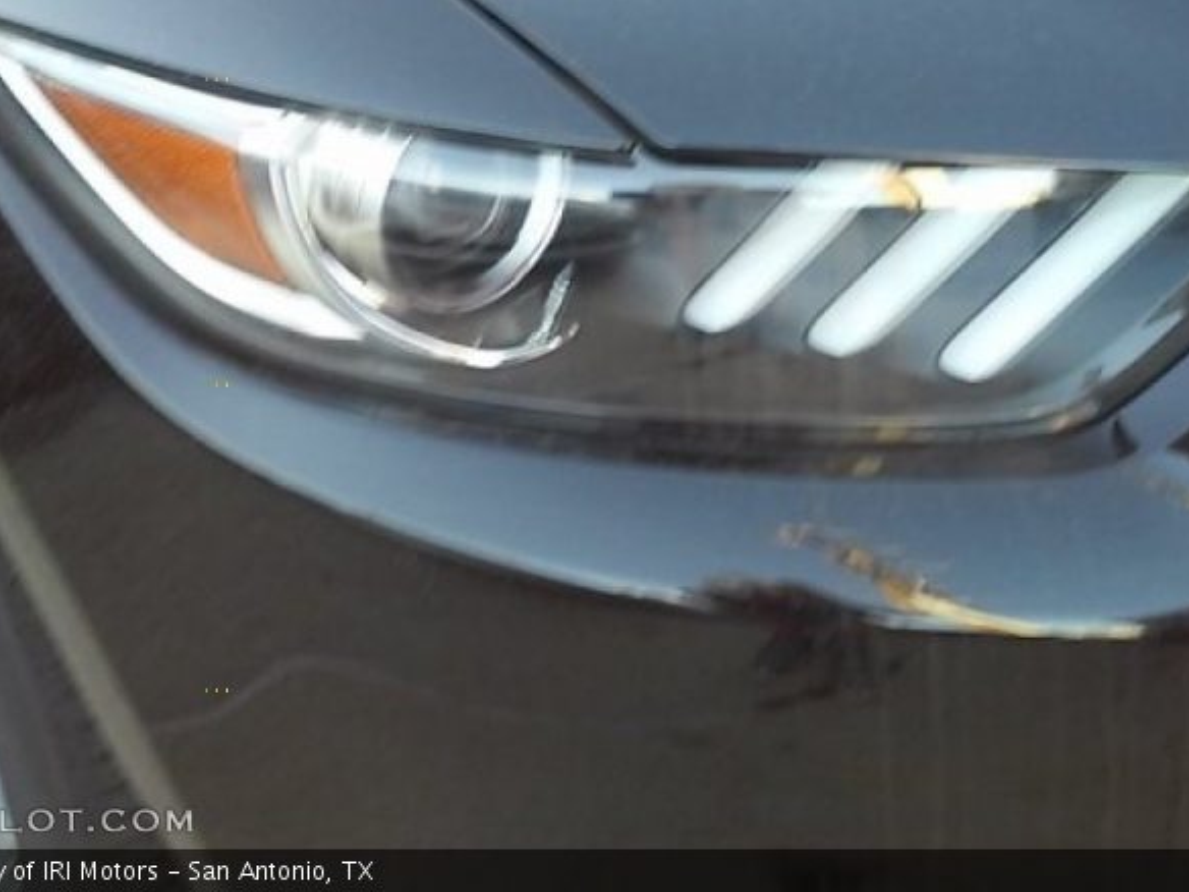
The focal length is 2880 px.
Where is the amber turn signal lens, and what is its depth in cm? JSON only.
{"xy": [174, 178], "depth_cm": 126.8}
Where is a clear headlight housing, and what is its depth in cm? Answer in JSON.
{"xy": [658, 265], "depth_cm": 123.8}
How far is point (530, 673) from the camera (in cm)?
124.3
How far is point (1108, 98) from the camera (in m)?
1.224
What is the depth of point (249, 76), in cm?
124.9
